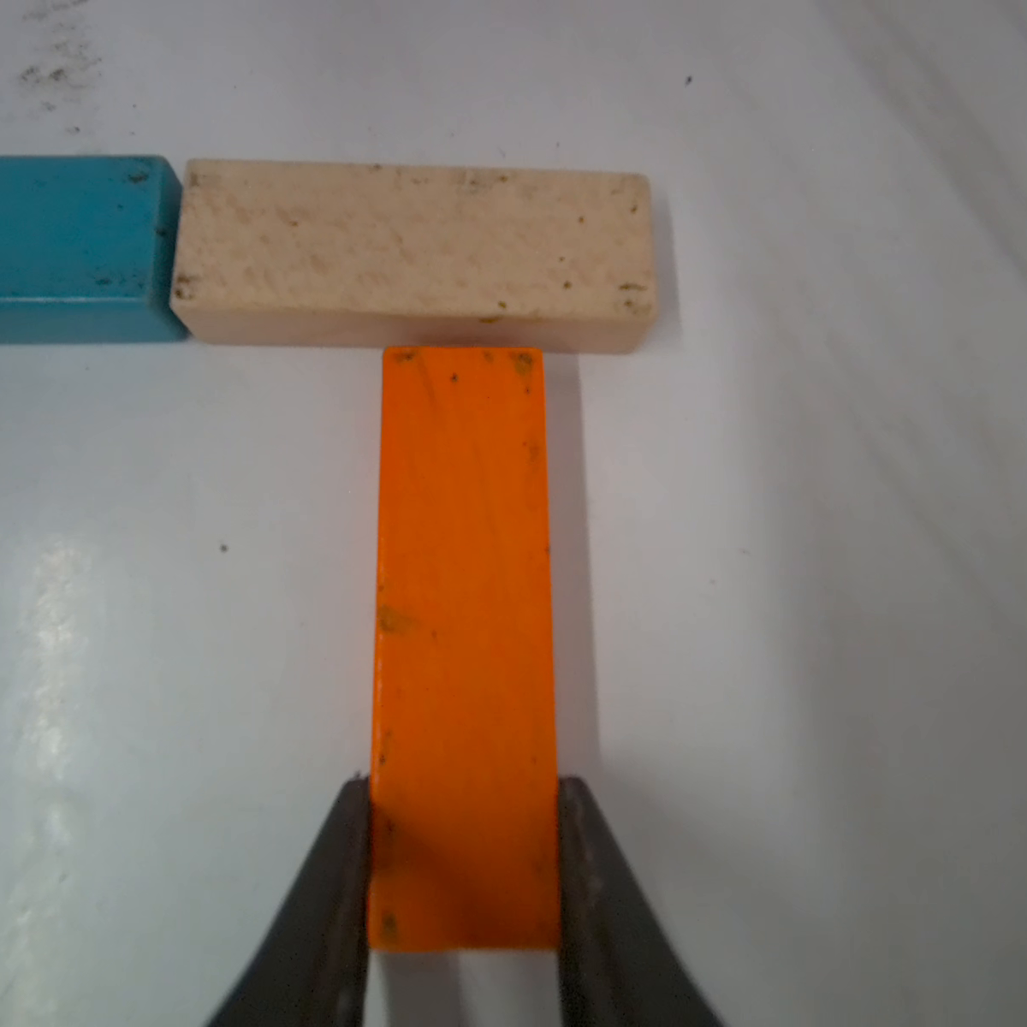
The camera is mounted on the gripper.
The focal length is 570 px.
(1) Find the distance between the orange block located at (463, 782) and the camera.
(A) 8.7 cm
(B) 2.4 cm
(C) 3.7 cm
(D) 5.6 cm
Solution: (A) 8.7 cm
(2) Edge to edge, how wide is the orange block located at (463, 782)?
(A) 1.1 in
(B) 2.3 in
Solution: (A) 1.1 in
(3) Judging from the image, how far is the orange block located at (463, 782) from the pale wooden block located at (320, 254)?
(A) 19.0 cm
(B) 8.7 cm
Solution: (B) 8.7 cm
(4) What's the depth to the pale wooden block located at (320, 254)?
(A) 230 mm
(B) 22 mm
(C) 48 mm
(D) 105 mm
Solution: (D) 105 mm
